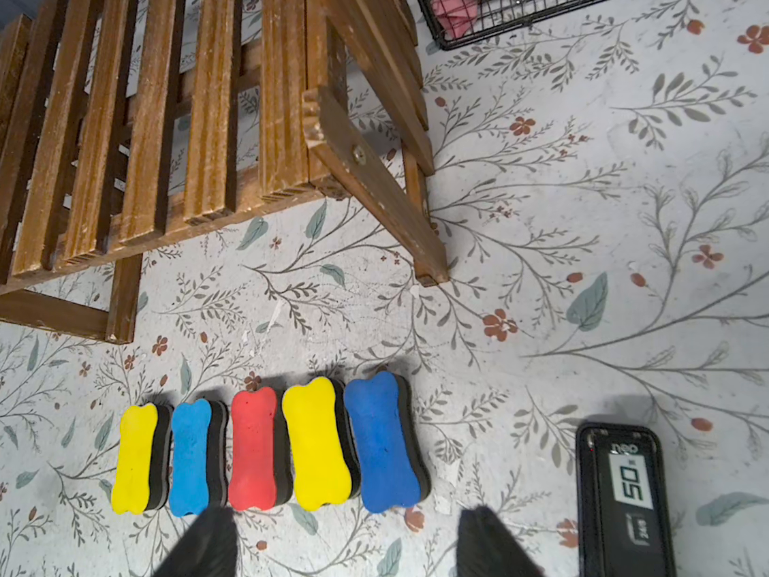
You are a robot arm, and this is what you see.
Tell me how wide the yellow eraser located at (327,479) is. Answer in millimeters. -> About 38 millimeters.
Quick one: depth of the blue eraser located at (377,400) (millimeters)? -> Its depth is about 275 millimeters.
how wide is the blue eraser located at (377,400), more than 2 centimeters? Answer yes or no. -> Yes
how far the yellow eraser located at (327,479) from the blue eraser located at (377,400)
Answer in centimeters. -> Looks like 5.4 centimeters.
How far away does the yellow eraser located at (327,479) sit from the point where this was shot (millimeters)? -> Roughly 276 millimeters.
